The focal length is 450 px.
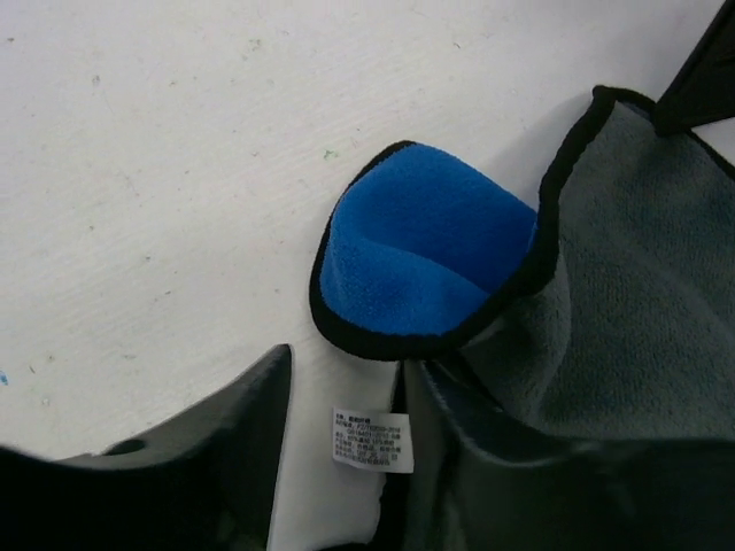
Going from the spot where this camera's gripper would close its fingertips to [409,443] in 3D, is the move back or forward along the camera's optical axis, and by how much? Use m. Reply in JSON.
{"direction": "forward", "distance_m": 0.025}

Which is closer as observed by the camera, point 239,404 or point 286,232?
point 239,404

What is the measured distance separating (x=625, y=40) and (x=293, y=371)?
0.230 meters

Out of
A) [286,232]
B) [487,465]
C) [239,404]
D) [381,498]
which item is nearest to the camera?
[487,465]

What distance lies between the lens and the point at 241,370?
0.582 ft

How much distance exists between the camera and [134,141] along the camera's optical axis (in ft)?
0.646

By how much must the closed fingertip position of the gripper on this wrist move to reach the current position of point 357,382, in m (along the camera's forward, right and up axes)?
(0.031, 0.001, -0.017)

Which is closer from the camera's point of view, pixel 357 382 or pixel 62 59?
pixel 357 382

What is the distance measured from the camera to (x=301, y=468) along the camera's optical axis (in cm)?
17.0

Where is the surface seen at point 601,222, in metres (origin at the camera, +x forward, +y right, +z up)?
(0.194, 0.098, 0.025)

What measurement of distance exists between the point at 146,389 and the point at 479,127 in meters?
0.182

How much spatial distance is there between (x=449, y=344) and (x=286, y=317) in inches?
2.99

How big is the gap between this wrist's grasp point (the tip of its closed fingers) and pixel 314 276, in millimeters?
46

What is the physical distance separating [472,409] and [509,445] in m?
0.021

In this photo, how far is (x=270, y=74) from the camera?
0.209 m

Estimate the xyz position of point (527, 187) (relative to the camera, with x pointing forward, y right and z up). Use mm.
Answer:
(203, 69, 42)

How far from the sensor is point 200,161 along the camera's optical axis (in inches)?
7.75

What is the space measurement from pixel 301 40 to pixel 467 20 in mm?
84

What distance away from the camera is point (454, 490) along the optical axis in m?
0.079

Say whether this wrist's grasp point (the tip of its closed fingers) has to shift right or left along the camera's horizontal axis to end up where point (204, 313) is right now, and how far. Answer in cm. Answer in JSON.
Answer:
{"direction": "left", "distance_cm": 6.1}

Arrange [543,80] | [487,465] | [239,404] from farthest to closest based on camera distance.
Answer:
[543,80]
[239,404]
[487,465]

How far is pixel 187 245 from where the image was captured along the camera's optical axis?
0.188 meters

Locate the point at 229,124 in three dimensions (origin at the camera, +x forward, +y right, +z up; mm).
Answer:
(202, -66, 70)

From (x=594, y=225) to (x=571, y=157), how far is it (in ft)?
0.107

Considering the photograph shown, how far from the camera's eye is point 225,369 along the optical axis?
0.581 ft

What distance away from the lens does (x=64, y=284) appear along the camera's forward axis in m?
0.181

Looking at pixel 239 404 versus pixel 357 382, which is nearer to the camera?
pixel 239 404
